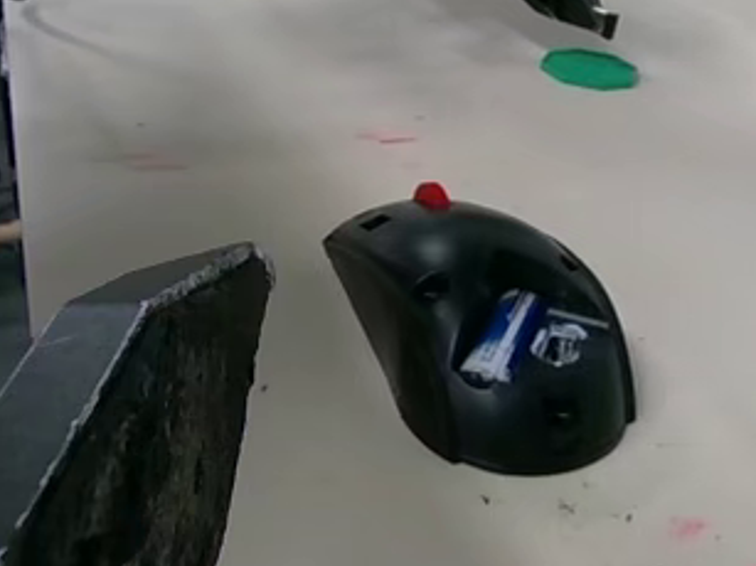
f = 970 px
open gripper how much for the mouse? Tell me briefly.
Approximately 6.0 cm.
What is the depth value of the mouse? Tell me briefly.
It's about 23.5 cm away.
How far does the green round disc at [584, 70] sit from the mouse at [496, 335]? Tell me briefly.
About 25.9 cm.
